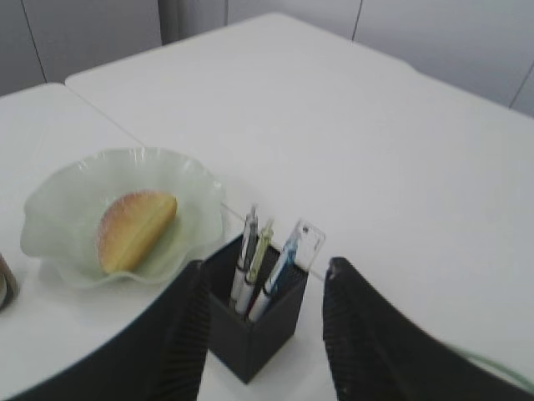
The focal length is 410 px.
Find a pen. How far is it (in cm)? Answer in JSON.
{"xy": [251, 221], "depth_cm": 36.2}
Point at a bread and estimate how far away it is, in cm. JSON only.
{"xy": [138, 217], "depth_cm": 44.3}
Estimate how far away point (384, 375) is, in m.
0.068
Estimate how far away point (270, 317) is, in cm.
32.5
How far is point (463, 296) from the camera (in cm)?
46.0
